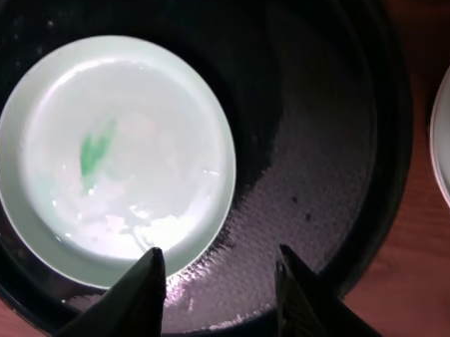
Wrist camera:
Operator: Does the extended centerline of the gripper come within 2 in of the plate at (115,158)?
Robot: No.
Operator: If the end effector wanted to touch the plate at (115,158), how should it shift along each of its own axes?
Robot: Left: 3.1 in, then down: 1.4 in, then forward: 6.1 in.
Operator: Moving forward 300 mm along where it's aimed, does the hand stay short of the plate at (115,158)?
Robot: No.
